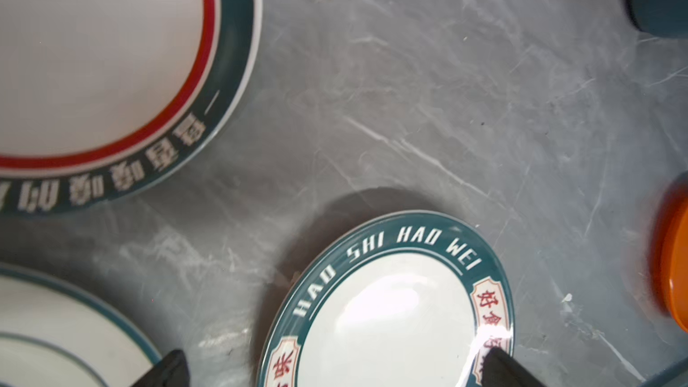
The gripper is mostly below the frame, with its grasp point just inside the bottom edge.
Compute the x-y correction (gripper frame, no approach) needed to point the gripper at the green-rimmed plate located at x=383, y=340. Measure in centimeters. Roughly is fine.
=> 3 cm to the right, then 8 cm down
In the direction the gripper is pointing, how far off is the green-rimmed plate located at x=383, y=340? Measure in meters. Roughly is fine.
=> 0.08 m
